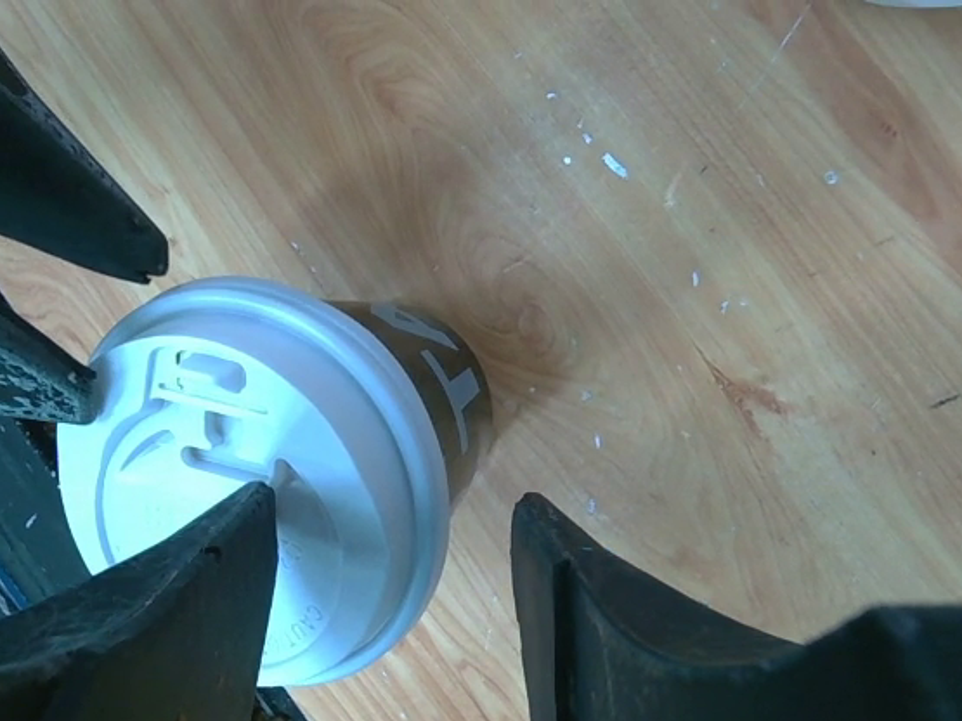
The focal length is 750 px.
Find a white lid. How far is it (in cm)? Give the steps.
Position in the image: (253, 389)
Opposite edges: (95, 359), (432, 587)
Size in pixels = sqrt((432 - 95)^2 + (587 - 359)^2) = 407 px
Actual size: about 7.8 cm
Depth = focal length * actual size / size in pixels = 750 * 7.8 / 407 = 14.4 cm
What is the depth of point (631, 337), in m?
0.215
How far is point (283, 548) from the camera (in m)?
0.145
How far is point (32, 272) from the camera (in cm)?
29.0
